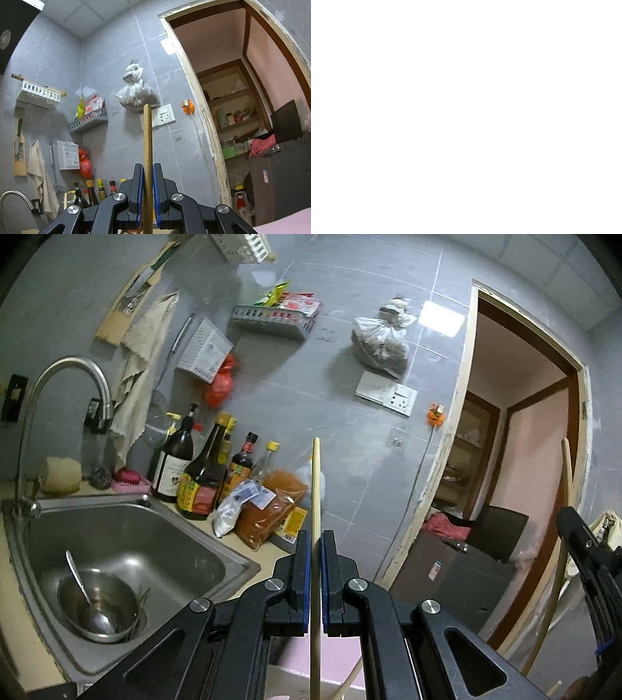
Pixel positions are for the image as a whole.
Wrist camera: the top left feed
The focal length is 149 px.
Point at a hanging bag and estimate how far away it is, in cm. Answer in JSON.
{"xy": [134, 91], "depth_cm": 70.5}
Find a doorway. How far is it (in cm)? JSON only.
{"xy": [255, 113], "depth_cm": 153.4}
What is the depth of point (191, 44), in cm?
169.0
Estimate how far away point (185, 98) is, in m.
0.684
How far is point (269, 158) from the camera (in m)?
0.714
